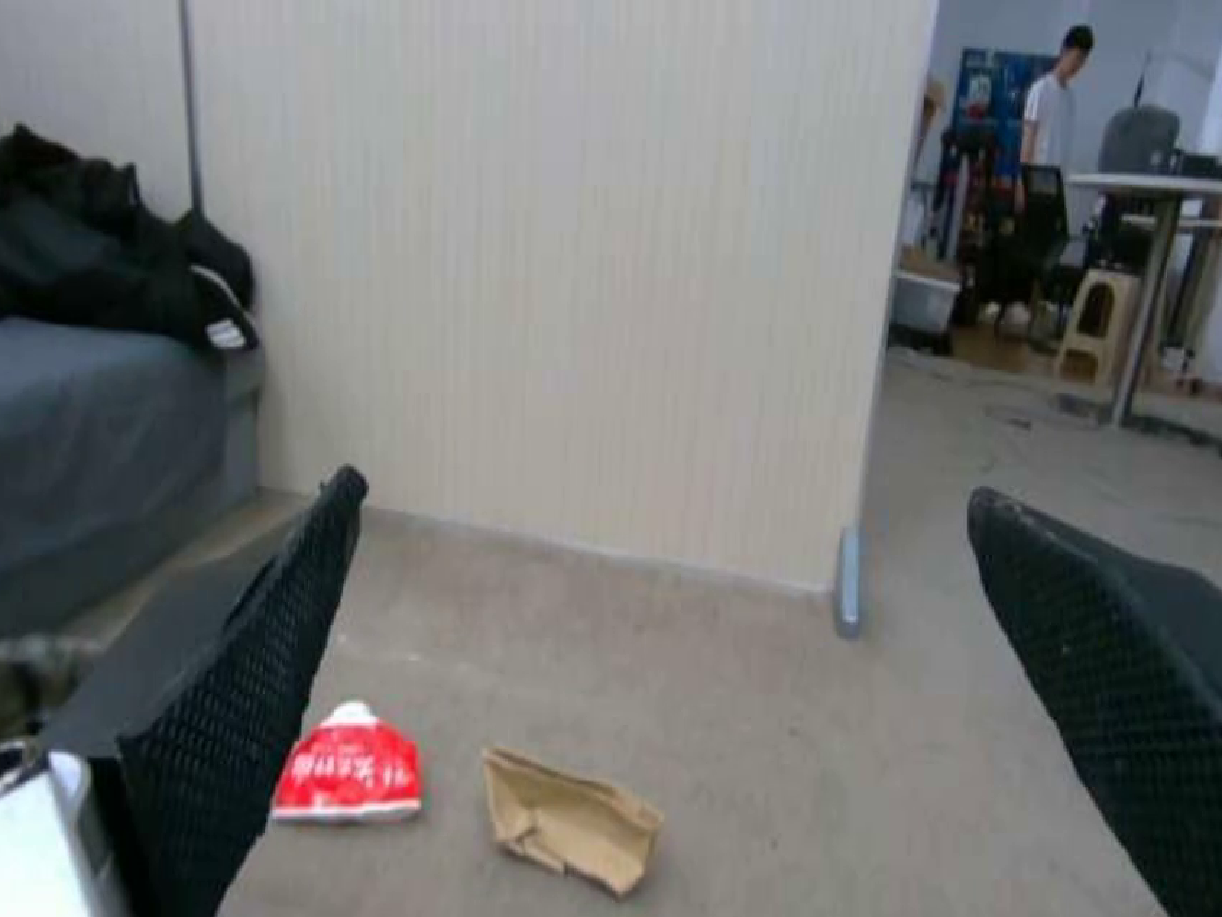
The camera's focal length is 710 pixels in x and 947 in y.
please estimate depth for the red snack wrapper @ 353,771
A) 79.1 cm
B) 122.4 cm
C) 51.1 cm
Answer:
A
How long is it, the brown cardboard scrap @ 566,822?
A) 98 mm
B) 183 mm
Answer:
B
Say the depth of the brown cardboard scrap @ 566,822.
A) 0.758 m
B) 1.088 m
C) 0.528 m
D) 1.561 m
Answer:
A
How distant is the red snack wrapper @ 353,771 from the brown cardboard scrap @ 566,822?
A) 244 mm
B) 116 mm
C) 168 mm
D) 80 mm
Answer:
A
